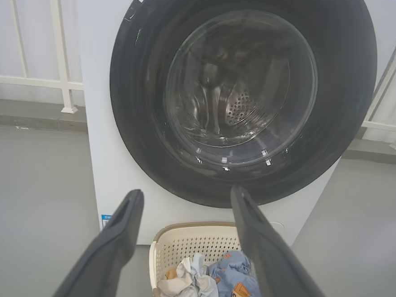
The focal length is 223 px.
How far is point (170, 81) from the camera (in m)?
0.42
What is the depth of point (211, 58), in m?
0.42
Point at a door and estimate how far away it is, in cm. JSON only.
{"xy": [130, 110], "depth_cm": 40.4}
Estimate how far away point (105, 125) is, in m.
0.44
